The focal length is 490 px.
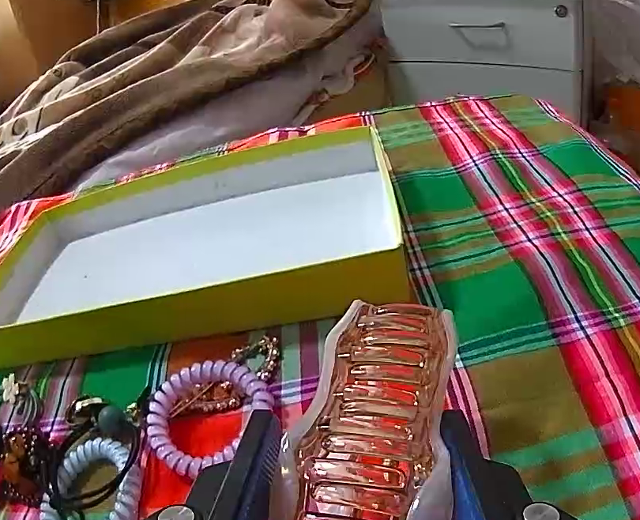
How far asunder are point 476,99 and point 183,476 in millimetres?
389

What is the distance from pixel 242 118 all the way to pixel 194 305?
530mm

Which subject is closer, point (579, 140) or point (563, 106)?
point (579, 140)

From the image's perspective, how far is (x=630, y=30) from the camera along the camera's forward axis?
831mm

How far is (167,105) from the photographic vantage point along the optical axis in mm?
638

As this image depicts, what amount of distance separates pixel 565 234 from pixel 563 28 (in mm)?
657

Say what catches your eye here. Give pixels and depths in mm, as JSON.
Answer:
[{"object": "pink hair clip", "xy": [369, 444], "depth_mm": 101}, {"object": "plaid cloth", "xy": [594, 325], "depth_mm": 188}, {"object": "green box", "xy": [191, 310], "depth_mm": 228}]

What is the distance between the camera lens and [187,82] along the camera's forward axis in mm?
693

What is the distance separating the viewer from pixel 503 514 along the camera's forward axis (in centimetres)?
7.1

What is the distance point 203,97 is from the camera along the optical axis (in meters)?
0.660

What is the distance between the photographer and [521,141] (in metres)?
0.334

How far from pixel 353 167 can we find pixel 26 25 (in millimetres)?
1965

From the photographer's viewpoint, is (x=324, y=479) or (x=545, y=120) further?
(x=545, y=120)

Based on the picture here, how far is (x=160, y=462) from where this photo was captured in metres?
0.179

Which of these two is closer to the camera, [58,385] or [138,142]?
[58,385]

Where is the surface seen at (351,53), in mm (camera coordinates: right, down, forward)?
(57, -417, 917)

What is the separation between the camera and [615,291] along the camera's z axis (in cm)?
20.2

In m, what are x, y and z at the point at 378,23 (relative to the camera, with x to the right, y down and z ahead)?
(0.117, -0.509, 0.950)
